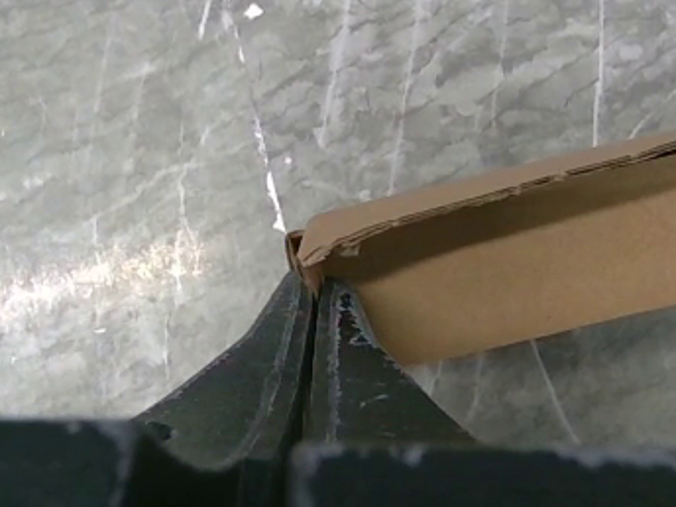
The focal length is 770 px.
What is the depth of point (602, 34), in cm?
31.0
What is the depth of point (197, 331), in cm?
27.8
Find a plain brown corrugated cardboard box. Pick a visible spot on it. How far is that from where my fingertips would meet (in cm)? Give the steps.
Where the fingertips would meet: pixel (324, 295), depth ≈ 14.9 cm
Plain brown corrugated cardboard box: pixel (551, 246), depth ≈ 14.9 cm
Ahead = object depth - fingertip depth = 14.9 - 14.9 = 0.0 cm
Right of the fingertips ≈ 4.4 cm
Down from the fingertips ≈ -0.9 cm
Total distance = √(ahead² + right² + down²) = √(0.0² + 4.4² + (-0.9)²) = 4.5 cm
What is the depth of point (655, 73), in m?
0.309
